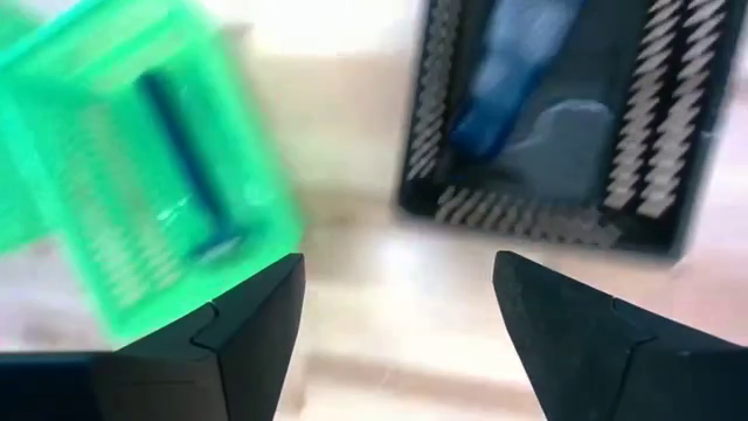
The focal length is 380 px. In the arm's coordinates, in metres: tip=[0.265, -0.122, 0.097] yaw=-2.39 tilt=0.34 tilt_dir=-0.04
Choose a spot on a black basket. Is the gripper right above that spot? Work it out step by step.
Black basket: pixel (561, 117)
Where the gripper would land: (435, 220)
Error right in the picture ≈ 0.058 m
Error up in the picture ≈ 0.052 m
Picture right, in the arm's axes = (cos(yaw), sin(yaw)) = (cos(-2.39), sin(-2.39)) = (-0.731, -0.683)
Picture up, in the arm's axes = (-sin(yaw), cos(yaw)) = (0.683, -0.731)
Move = error right × picture right + error up × picture up = 0.058 × (-0.731, -0.683) + 0.052 × (0.683, -0.731) = (-0.007, -0.078) m
Target = tip + move = (0.265, -0.122) + (-0.007, -0.078) = (0.258, -0.200) m
Distance to move = √((-0.007)² + (-0.078)²) = 0.078 m
Lined up (within 0.02 m)? 0.078 ≥ 0.02, so no
